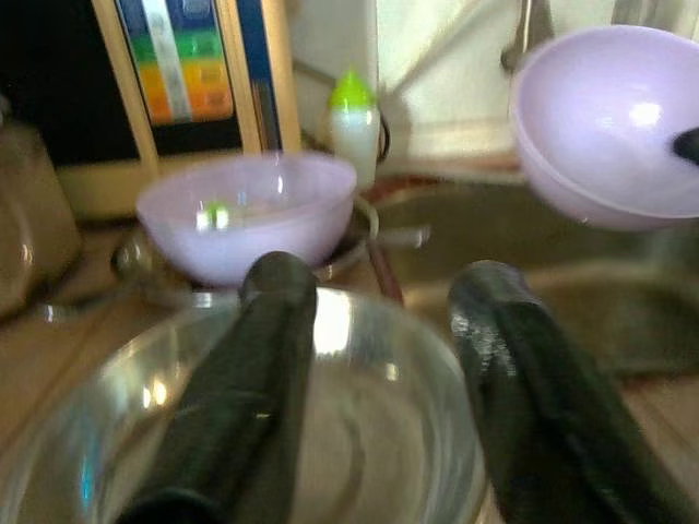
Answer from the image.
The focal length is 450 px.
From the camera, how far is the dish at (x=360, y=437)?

7.0 inches

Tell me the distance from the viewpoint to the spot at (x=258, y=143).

14.7 inches

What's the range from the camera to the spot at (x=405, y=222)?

19.0 inches

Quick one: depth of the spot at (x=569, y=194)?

9.9 inches

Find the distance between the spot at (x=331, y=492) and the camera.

6.3 inches

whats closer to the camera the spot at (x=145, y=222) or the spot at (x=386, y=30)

the spot at (x=145, y=222)

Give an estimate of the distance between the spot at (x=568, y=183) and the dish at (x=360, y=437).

7.0 inches

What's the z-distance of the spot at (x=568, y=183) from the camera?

9.6 inches

